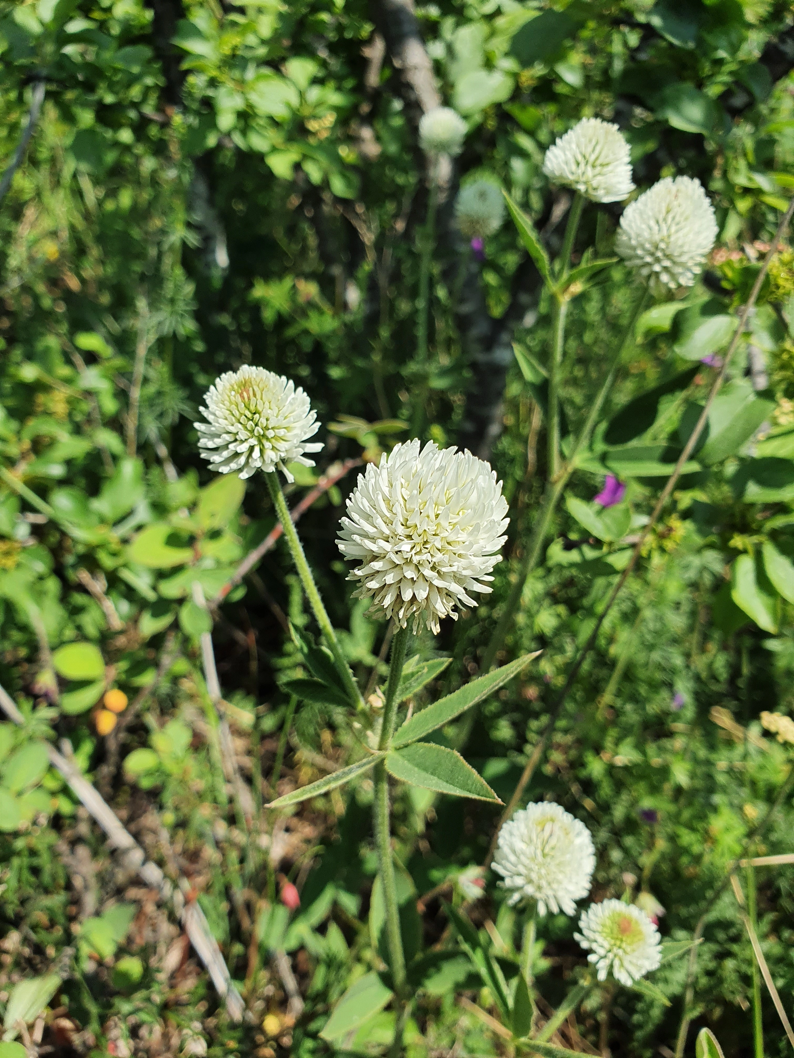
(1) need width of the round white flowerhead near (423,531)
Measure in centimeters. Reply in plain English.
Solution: 2.8 cm wide.
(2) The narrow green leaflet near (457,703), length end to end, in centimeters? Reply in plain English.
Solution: Around 3.0 cm long.
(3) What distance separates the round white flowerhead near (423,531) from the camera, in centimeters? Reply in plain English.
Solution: Around 14.0 cm.
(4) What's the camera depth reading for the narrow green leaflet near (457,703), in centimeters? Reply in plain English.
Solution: The narrow green leaflet near (457,703) sits about 15.8 cm away.
